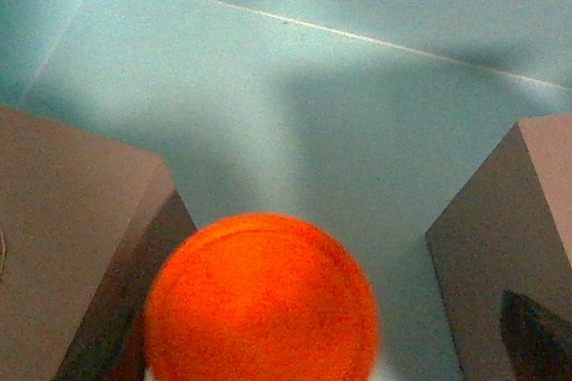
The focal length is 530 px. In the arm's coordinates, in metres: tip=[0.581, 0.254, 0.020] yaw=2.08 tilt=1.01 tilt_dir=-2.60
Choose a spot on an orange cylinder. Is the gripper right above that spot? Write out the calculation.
Orange cylinder: at (261, 330)
Going straight down, the gripper lands at: (298, 318)
Gap right in the picture ≈ -0.008 m
Gap up in the picture ≈ -0.002 m
Picture right, in the arm's axes = (cos(yaw), sin(yaw)) = (cos(2.08), sin(2.08)) = (-0.487, 0.873)
Picture up, in the arm's axes = (-sin(yaw), cos(yaw)) = (-0.873, -0.487)
Move = gap right × picture right + gap up × picture up = -0.008 × (-0.487, 0.873) + (-0.002) × (-0.873, -0.487) = (0.006, -0.006) m
Goal = tip + move = (0.581, 0.254) + (0.006, -0.006) = (0.587, 0.248) m
Length of the move = √(0.006² + (-0.006)²) = 0.008 m
Lined up (within 0.02 m)? 0.008 < 0.02, so yes
